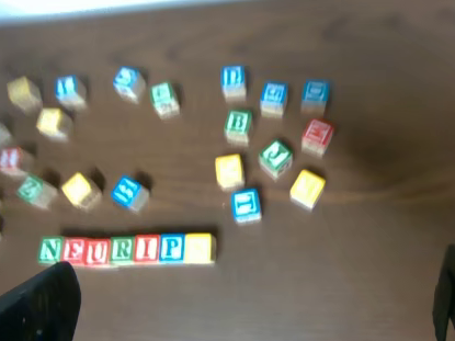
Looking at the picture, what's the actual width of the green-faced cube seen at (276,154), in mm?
It measures about 40 mm.
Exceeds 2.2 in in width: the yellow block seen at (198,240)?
No.
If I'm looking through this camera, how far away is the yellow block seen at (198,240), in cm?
That's 40.2 cm.
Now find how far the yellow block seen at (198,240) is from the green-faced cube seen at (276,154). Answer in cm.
13.6 cm or so.
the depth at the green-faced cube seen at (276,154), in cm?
Close to 42.9 cm.
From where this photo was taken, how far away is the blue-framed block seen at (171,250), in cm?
Around 40.2 cm.
